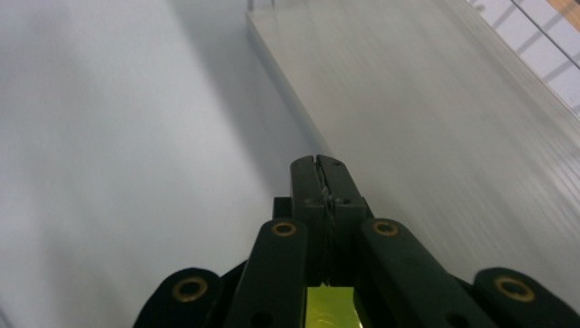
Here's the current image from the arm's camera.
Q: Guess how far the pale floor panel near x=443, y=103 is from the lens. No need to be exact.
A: 18 cm
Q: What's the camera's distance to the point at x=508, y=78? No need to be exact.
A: 19 cm
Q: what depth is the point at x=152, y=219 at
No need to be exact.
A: 16 cm
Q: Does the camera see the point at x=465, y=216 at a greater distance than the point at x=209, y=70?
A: no
